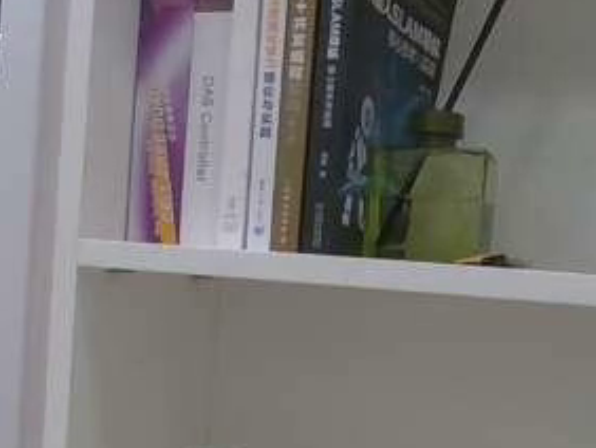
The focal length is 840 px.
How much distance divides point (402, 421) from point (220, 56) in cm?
34.7

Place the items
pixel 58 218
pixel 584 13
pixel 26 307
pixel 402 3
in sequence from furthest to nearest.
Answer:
pixel 26 307 > pixel 584 13 > pixel 402 3 > pixel 58 218

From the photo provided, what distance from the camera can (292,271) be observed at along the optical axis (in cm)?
53.1

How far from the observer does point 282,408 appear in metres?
0.763

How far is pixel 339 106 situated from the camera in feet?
1.906

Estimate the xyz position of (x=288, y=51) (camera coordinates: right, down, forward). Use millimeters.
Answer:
(-6, -117, 594)

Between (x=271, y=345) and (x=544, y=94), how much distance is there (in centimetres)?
33.0

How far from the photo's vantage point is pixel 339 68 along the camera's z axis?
1.908 feet

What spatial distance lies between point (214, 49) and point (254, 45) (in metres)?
0.033

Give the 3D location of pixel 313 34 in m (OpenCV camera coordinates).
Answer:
(0.012, -0.127, 0.590)

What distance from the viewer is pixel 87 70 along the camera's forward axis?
0.580 meters

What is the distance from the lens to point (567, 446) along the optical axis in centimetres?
68.2

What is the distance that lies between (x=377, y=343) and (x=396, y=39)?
26.3cm

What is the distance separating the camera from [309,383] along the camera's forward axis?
0.757 m

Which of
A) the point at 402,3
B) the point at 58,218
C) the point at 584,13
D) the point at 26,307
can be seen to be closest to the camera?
the point at 58,218

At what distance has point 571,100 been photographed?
711mm

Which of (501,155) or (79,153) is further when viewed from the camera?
(501,155)

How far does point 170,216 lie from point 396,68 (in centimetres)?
20.8

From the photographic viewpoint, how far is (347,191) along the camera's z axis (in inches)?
23.17

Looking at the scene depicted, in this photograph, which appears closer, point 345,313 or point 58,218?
point 58,218

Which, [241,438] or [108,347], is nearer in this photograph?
[108,347]

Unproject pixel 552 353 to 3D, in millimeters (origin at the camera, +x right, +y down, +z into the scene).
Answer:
(219, 111, 694)

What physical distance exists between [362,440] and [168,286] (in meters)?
0.223
